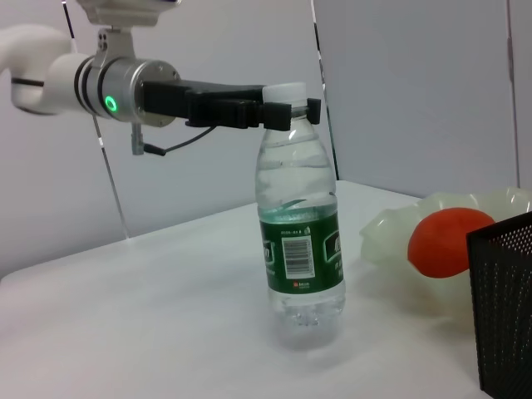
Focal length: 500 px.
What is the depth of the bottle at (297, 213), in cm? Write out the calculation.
Actual size: about 18.7 cm
Opposite edges: (286, 84), (308, 328)
Size in the image = sqrt((308 - 286)^2 + (328 - 84)^2) = 245 px
Depth = focal length * actual size / size in the image = 500 * 18.7 / 245 = 38.2 cm
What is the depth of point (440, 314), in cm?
43.1
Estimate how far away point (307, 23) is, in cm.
89.8
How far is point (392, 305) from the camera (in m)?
0.461
